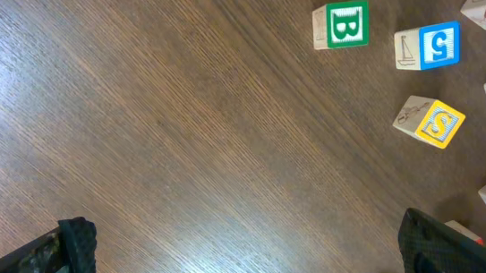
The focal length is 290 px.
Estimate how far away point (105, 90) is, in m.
0.232
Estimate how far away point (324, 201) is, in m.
0.266
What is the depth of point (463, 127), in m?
0.258
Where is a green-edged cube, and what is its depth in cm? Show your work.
Pixel: (342, 17)
Opposite edges: (314, 26), (368, 24)
Size in the image = √((368 − 314)² + (26 − 24)²) = 54 px
Real size ≈ 3.8 cm
Distance = focal length × real size / size in the image = 290 × 3.8 / 54 = 20.4 cm
